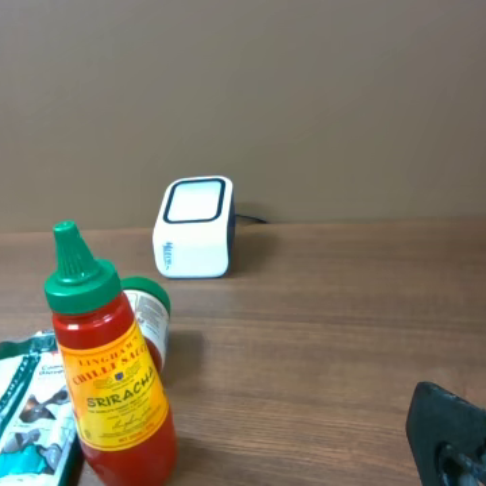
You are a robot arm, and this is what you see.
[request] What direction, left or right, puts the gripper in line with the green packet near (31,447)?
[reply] Easy: left.
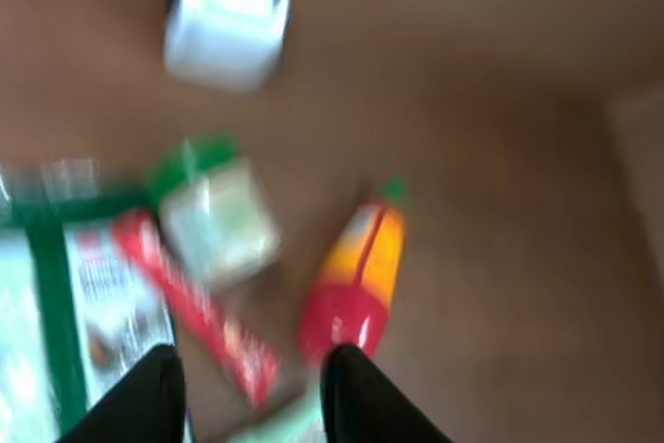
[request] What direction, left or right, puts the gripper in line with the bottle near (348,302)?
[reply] Easy: right.
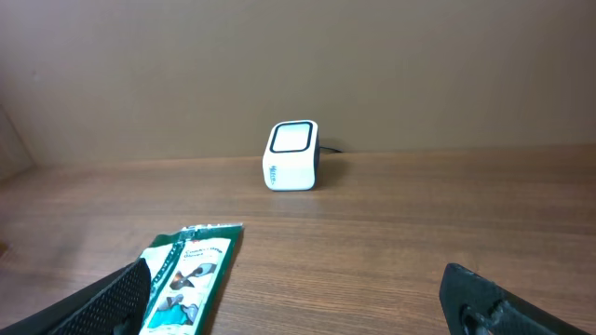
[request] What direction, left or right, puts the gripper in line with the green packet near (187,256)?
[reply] Easy: left.
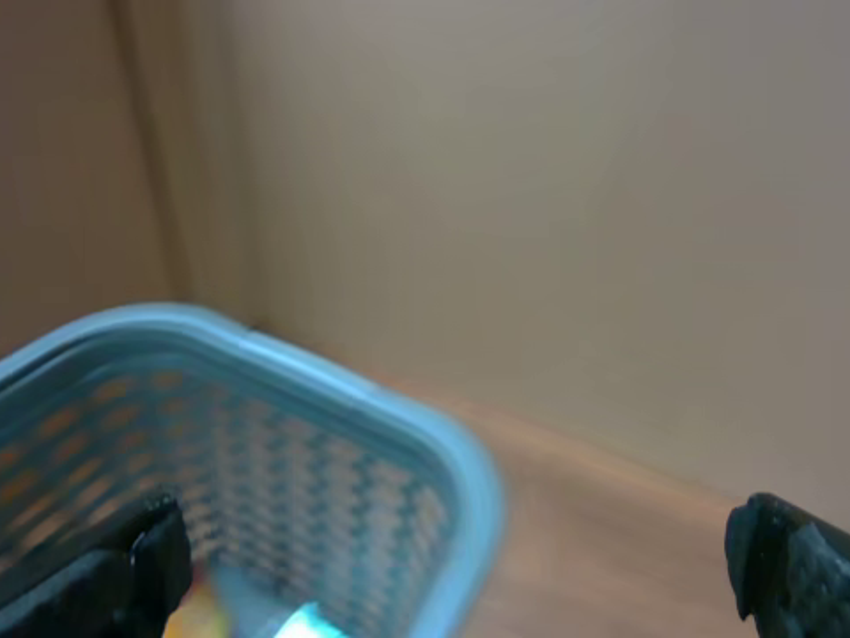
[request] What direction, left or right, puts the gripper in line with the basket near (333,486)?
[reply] Easy: left.
